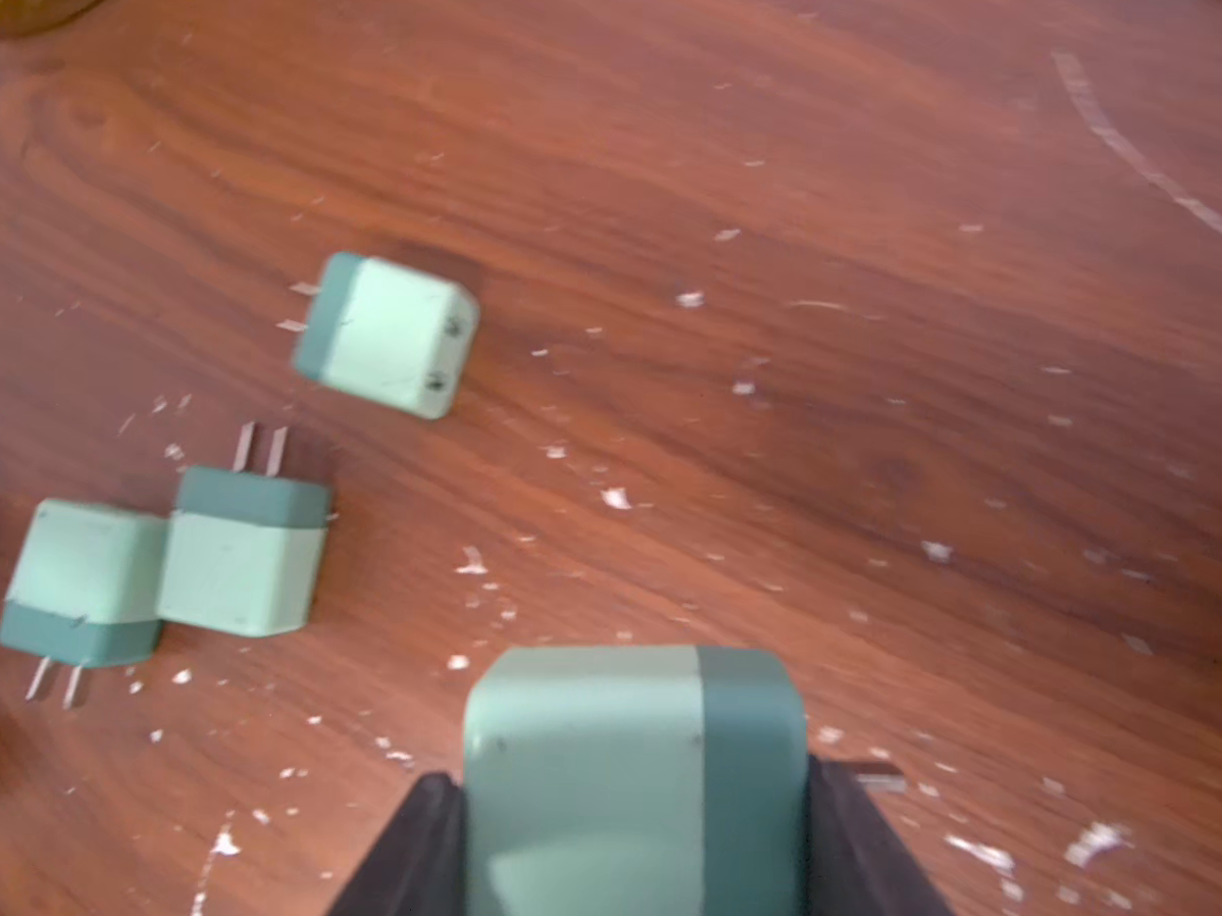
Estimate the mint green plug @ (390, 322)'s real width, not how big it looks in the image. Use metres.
0.056 m.
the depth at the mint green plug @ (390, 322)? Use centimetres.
23.4 cm.
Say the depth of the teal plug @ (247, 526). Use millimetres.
228 mm.
